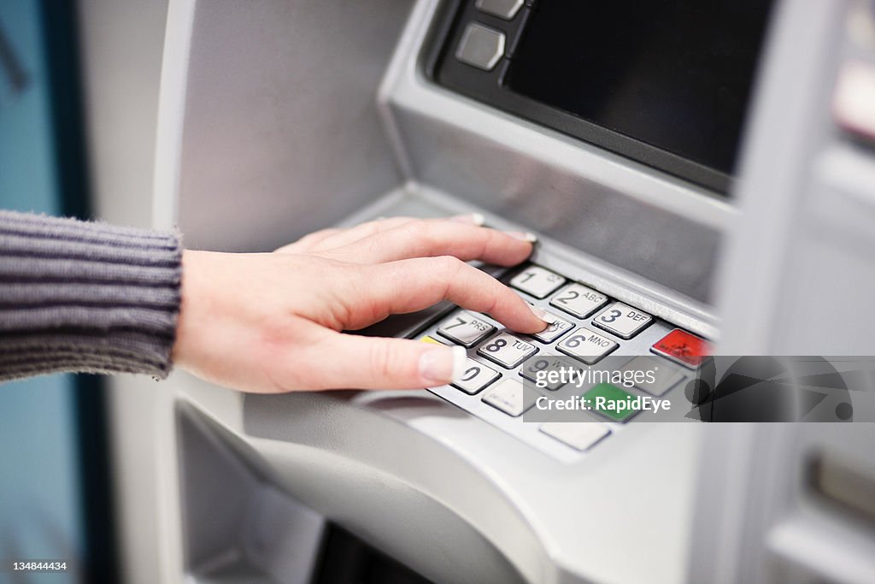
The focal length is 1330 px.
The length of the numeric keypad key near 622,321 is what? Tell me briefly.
I make the numeric keypad key near 622,321 about 2.2 centimetres.
